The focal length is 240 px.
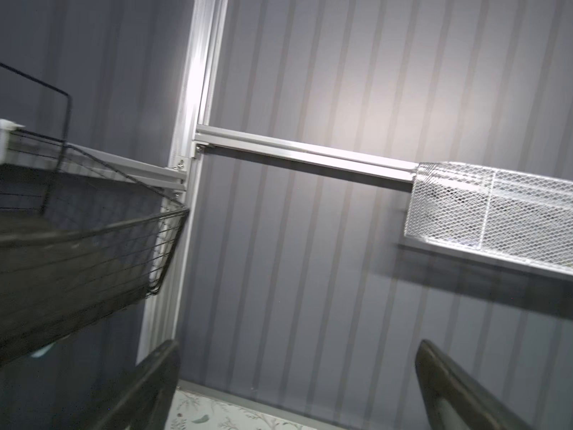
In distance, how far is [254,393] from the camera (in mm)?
495

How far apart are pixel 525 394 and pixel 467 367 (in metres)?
0.104

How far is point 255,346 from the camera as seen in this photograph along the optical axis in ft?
1.608

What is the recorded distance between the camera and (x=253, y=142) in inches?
17.79

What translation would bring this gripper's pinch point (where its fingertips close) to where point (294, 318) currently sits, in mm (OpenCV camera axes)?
(13, 141, 380)

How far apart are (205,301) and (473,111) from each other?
0.603 m

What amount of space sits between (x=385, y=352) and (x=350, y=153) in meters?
0.356

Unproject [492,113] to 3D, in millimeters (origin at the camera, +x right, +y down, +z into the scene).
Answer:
(359, -165, 403)

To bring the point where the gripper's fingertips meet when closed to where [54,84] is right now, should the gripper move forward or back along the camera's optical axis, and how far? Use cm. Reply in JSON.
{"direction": "forward", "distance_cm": 17.2}

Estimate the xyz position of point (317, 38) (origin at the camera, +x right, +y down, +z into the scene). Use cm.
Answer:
(5.9, -30.7, 44.6)

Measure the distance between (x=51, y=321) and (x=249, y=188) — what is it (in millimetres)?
359

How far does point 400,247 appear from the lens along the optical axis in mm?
441

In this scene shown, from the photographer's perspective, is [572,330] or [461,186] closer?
[461,186]

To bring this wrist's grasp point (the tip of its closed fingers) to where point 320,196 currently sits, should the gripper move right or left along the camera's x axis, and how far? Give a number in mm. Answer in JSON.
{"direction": "right", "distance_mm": 62}

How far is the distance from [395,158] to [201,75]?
15.43 inches

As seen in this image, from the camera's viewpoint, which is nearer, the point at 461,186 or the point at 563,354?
the point at 461,186

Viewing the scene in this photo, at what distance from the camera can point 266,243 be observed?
0.477 metres

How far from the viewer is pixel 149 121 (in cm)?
39.8

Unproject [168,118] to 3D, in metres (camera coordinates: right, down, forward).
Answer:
(-0.208, -0.160, 0.437)

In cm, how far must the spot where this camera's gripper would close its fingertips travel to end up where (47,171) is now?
31.7

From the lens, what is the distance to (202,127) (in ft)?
1.518

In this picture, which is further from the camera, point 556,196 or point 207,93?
point 207,93

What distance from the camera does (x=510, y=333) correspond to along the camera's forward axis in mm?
413

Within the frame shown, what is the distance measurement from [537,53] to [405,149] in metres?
0.257

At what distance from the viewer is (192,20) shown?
44.7 centimetres
